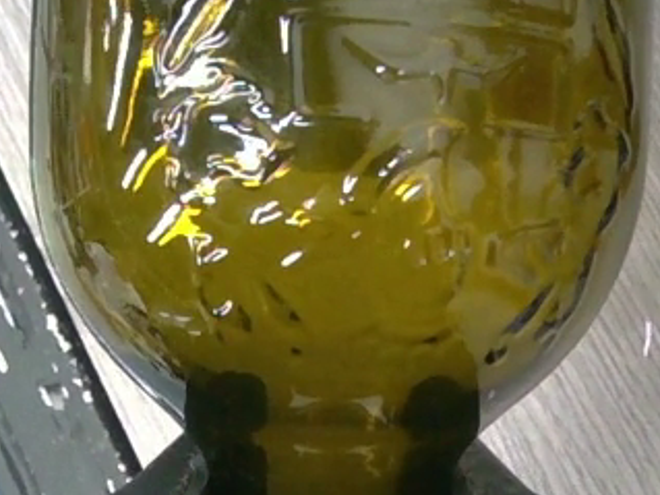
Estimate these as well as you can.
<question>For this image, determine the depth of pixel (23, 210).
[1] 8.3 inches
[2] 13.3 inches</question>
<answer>2</answer>
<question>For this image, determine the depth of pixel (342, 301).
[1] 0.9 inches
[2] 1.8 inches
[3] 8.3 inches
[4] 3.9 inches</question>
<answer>4</answer>
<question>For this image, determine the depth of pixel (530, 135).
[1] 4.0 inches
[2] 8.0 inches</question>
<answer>1</answer>
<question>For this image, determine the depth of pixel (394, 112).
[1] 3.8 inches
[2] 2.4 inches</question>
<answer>1</answer>
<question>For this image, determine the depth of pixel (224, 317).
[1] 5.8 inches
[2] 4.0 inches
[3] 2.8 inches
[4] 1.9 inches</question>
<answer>2</answer>
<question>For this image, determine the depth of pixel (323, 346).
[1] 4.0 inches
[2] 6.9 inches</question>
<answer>1</answer>
